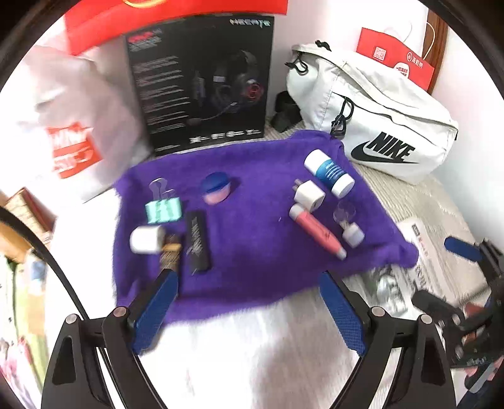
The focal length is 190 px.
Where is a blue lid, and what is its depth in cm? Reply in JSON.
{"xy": [214, 182], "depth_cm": 23.6}
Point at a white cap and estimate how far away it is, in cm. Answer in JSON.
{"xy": [343, 185], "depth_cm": 23.6}
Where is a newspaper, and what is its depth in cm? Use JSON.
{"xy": [389, 287], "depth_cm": 19.1}
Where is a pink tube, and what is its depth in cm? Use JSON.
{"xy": [298, 213], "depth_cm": 23.2}
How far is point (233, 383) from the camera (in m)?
0.14
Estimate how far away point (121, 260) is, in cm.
17.3
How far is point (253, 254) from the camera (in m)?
0.21
